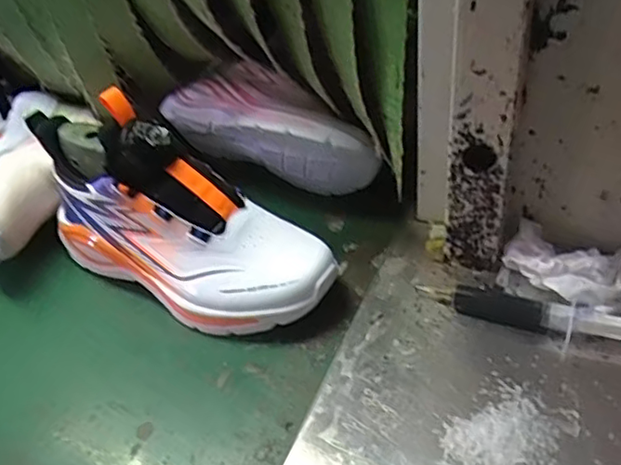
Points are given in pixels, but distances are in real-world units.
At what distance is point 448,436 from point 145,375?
221 mm

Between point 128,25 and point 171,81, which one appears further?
point 171,81

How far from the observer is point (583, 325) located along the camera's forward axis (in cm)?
39.4

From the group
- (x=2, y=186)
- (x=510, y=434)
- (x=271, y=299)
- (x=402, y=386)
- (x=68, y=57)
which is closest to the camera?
(x=510, y=434)

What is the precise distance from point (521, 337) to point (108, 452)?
0.282m

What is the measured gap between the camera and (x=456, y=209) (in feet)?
1.428

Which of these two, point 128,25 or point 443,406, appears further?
point 128,25

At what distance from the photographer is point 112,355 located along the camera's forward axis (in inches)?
18.37

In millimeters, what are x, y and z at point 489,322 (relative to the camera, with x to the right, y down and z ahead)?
(121, 61, 418)

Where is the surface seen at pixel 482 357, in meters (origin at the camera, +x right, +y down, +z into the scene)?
(0.111, 0.080, 0.398)

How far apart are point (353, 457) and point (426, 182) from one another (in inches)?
8.54

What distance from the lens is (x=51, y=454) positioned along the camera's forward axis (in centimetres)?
41.0

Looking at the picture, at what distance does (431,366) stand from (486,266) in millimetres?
99

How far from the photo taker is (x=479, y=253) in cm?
45.1

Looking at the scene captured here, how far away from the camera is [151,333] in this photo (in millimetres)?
481

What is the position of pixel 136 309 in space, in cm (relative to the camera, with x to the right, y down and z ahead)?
(-14.1, 6.2, 50.1)

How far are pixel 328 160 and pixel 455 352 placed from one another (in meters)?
0.205

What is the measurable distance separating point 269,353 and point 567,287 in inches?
8.36

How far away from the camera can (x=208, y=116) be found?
22.88 inches

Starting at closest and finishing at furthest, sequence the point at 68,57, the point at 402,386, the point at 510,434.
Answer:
the point at 510,434
the point at 402,386
the point at 68,57

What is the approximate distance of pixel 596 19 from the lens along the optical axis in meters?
0.358

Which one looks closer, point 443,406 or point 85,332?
point 443,406

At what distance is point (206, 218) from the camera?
458 millimetres
